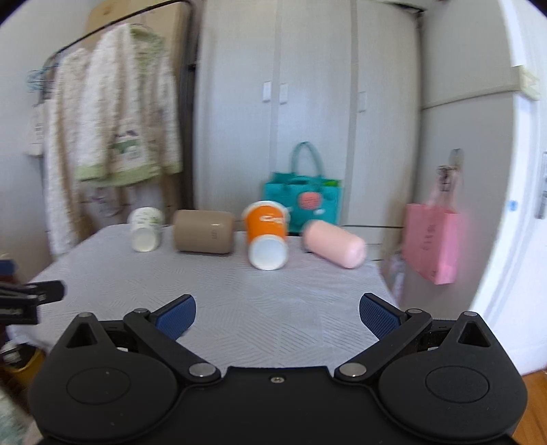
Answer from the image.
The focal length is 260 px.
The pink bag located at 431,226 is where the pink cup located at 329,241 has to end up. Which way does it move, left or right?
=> Right.
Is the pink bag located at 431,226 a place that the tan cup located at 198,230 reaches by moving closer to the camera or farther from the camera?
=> Farther.
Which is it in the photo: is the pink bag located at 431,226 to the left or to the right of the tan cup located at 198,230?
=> Right.
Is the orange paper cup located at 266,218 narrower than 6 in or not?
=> Yes.
